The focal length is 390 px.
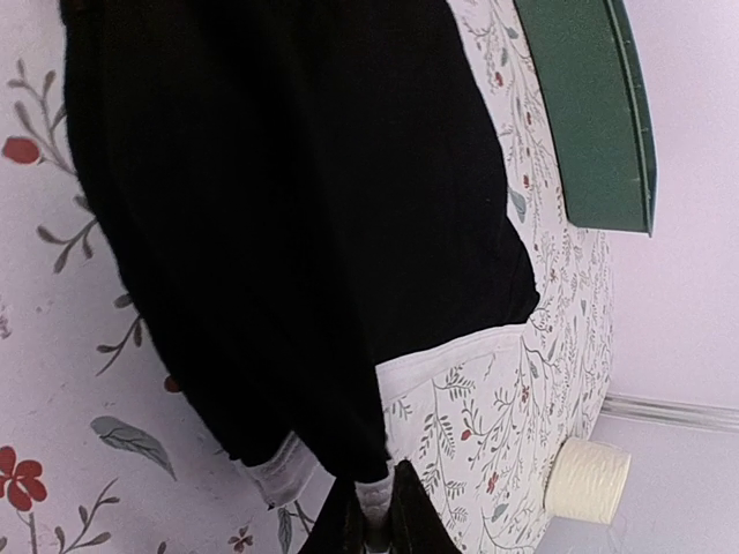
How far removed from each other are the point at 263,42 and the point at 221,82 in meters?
0.02

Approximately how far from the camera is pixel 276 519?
0.415 ft

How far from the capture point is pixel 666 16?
336mm

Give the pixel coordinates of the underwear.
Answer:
(289,208)

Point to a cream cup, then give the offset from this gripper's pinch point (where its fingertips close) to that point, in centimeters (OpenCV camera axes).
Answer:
(592, 479), offset (24.0, 17.2, 24.9)

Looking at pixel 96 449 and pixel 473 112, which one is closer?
pixel 96 449

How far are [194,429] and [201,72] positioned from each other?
10.6 centimetres

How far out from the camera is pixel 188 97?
0.09m

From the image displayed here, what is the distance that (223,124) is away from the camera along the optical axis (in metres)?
0.10

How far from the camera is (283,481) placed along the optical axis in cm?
12.3

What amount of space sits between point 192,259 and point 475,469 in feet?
0.75

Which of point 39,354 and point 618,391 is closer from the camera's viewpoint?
point 39,354

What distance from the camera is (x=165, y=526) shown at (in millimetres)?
96

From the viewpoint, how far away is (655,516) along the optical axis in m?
0.41

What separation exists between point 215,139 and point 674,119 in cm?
57.2

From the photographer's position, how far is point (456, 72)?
162 millimetres

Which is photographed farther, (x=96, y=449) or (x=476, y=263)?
(x=476, y=263)

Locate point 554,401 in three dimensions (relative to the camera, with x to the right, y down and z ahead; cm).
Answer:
(18.5, 12.8, 35.4)

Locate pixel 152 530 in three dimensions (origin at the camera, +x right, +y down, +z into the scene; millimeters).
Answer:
(-69, 81, 92)
